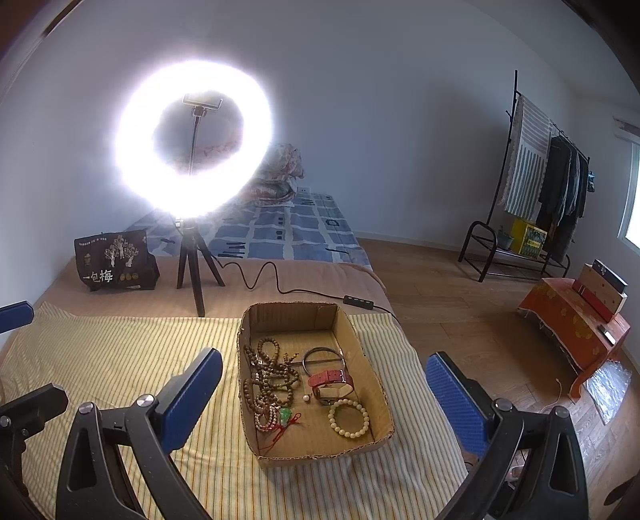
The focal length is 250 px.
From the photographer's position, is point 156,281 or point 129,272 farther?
point 156,281

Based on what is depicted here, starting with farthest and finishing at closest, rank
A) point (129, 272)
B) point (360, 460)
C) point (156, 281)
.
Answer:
point (156, 281)
point (129, 272)
point (360, 460)

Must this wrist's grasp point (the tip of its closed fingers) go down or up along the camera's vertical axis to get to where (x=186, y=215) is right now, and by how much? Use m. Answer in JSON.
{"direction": "up", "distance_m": 0.157}

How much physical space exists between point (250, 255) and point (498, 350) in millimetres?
1167

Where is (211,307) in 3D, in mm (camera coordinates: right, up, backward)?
(-237, -64, -488)

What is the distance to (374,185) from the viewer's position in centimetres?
168.7

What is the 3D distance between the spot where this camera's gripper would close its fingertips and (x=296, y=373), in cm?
26.3

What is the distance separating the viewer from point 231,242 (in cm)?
80.1

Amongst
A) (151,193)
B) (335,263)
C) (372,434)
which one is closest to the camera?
(372,434)

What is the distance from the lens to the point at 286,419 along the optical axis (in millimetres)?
291

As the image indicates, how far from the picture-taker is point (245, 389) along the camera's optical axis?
0.279 m

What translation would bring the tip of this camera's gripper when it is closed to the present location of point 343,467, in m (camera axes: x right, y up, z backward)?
(0.026, -0.207, -0.118)

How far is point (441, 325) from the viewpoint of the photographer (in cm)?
106.9

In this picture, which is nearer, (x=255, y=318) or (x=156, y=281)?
(x=255, y=318)

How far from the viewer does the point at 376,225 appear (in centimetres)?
185.6

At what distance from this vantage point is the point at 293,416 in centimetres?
30.1

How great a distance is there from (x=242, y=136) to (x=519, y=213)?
2.011 metres

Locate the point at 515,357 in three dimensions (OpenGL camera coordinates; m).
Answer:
(0.960, -0.391, -0.894)

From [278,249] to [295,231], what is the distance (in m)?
0.176

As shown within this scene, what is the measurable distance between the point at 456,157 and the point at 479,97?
640 millimetres

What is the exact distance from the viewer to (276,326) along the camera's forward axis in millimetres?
438

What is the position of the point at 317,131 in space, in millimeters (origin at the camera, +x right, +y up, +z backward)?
(-32, 993, -1457)

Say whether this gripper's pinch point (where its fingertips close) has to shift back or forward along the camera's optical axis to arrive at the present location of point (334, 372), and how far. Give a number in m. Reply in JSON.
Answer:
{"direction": "forward", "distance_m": 0.187}

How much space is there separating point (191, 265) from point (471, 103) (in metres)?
2.180

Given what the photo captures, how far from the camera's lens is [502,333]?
3.436 ft

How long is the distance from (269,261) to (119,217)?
75.7cm

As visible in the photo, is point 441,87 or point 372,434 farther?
point 441,87
